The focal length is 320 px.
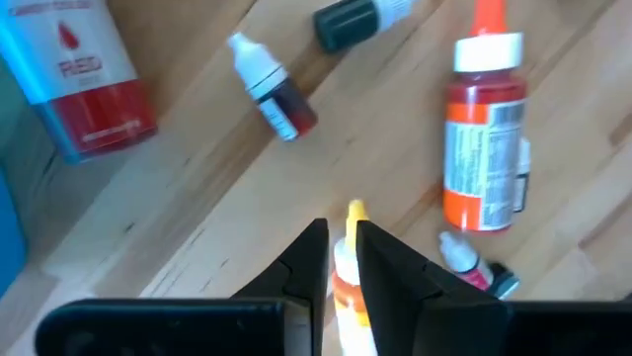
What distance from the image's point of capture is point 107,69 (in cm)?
10.7

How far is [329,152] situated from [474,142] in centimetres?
7.0

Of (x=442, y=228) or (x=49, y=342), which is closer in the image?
(x=49, y=342)

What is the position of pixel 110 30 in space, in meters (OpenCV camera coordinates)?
(-0.071, -0.051, 0.109)

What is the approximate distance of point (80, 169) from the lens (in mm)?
137

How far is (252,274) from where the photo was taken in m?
0.176

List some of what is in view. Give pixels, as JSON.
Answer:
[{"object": "yellow-orange dropper bottle", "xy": [348, 272]}]

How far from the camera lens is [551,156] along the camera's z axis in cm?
20.1

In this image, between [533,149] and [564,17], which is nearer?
[564,17]

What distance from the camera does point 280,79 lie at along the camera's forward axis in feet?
0.447

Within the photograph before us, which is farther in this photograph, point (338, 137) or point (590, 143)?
point (590, 143)

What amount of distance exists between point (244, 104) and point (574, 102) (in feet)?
0.635

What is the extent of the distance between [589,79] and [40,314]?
1.060 ft

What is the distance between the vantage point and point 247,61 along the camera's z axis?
5.24 inches

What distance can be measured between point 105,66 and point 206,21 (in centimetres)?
4.5

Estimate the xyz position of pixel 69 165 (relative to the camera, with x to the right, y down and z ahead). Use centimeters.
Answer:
(-10.7, -0.6, 13.6)

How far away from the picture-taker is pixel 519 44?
14.1cm

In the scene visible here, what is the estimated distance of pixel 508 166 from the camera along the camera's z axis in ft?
0.496
